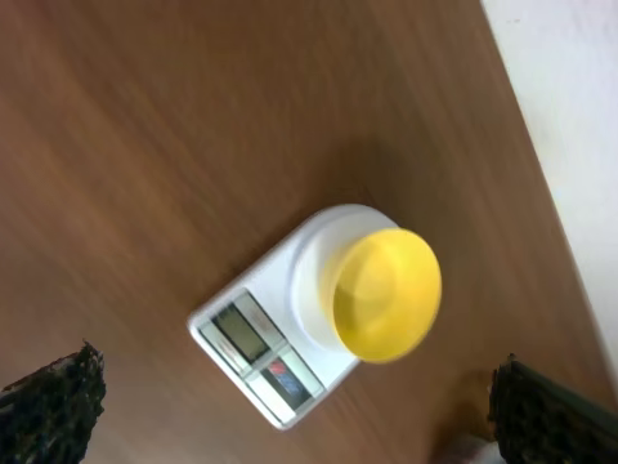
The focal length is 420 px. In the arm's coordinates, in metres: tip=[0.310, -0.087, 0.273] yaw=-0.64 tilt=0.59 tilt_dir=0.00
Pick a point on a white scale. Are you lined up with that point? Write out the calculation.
White scale: pixel (262, 328)
Going straight down, the gripper lands at: (139, 237)
Offset right in the image ~ 0.100 m
Offset up in the image ~ -0.086 m
Image right, in the arm's axes = (cos(yaw), sin(yaw)) = (cos(-0.64), sin(-0.64)) = (0.802, -0.597)
Image up, in the arm's axes = (-sin(yaw), cos(yaw)) = (0.597, 0.802)
Move = offset right * image right + offset up * image up = 0.100 * (0.802, -0.597) + (-0.086) * (0.597, 0.802) = (0.029, -0.129) m
Target = tip + move = (0.310, -0.087) + (0.029, -0.129) = (0.339, -0.216) m
Distance to move = sqrt(0.029**2 + (-0.129)**2) = 0.132 m
Lined up (within 0.02 m)? 0.132 >= 0.02, so no
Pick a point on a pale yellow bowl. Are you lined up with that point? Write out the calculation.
Pale yellow bowl: pixel (383, 276)
Going straight down, the gripper lands at: (139, 237)
Offset right in the image ~ 0.220 m
Offset up in the image ~ -0.044 m
Image right, in the arm's axes = (cos(yaw), sin(yaw)) = (cos(-0.64), sin(-0.64)) = (0.802, -0.597)
Image up, in the arm's axes = (-sin(yaw), cos(yaw)) = (0.597, 0.802)
Move = offset right * image right + offset up * image up = 0.220 * (0.802, -0.597) + (-0.044) * (0.597, 0.802) = (0.150, -0.167) m
Target = tip + move = (0.310, -0.087) + (0.150, -0.167) = (0.460, -0.254) m
Distance to move = sqrt(0.150**2 + (-0.167)**2) = 0.224 m
Lined up (within 0.02 m)? 0.224 >= 0.02, so no
